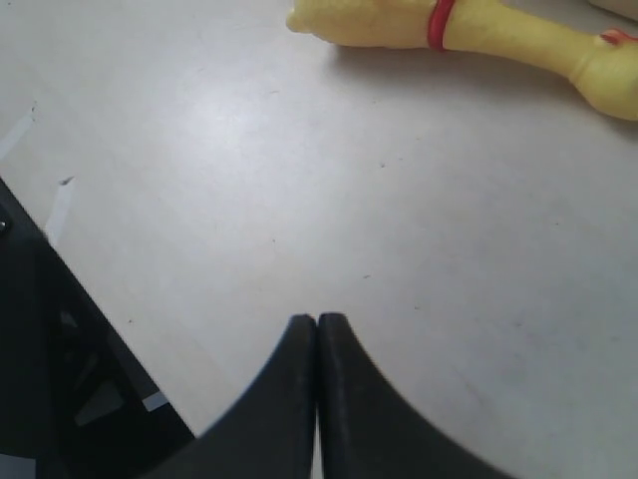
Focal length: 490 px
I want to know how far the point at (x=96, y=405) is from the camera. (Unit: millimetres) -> Approximately 552 mm
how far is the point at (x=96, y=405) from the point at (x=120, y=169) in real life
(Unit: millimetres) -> Approximately 281 mm
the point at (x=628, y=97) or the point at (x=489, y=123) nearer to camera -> The point at (x=628, y=97)
